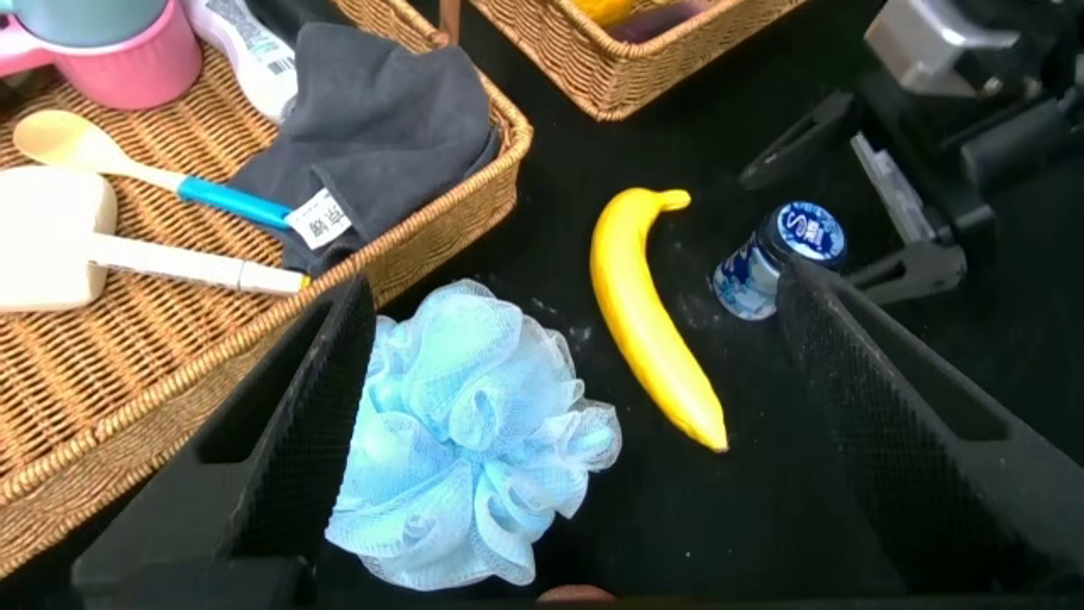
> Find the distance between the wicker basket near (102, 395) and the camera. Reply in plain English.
From the viewpoint of this photo, the wicker basket near (102, 395) is 29.2 centimeters away.
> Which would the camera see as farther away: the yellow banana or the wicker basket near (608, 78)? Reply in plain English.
Out of the yellow banana and the wicker basket near (608, 78), the one further from the camera is the wicker basket.
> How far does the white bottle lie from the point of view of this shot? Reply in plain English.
The distance between the lens and the white bottle is 35.1 centimeters.
